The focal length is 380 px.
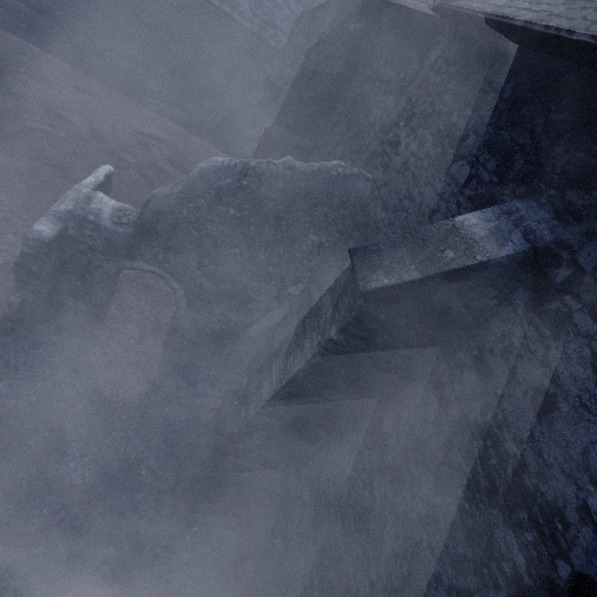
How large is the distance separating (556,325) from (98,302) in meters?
7.46

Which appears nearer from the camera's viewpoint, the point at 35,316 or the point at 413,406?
the point at 413,406

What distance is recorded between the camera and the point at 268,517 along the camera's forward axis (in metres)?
5.03

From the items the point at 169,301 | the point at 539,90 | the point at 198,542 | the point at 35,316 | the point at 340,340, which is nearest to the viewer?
the point at 340,340

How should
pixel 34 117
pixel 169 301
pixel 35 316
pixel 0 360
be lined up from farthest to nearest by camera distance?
pixel 34 117
pixel 169 301
pixel 35 316
pixel 0 360

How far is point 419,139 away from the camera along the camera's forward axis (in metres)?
5.35

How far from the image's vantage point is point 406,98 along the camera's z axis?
6.26 metres

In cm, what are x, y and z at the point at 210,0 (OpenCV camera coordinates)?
(-504, -1718, 2365)

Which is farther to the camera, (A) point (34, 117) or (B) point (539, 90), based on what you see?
(A) point (34, 117)

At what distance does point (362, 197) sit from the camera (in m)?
6.12

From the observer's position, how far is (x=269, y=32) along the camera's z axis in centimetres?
2505

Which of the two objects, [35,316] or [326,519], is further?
[35,316]

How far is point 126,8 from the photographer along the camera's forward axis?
23.9m

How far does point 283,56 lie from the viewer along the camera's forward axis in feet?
62.7

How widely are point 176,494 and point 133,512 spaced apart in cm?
62

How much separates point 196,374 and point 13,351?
2949 millimetres

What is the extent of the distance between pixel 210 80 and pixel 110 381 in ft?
70.6

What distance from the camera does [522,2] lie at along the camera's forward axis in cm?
399

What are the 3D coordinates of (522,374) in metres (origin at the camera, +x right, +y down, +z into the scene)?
(1.61, 0.55, 2.63)

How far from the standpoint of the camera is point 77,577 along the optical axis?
4.46 metres

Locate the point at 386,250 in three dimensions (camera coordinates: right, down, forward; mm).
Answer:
(768, -401, 3292)

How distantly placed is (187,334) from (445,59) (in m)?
6.49

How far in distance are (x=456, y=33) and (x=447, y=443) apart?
5668 millimetres
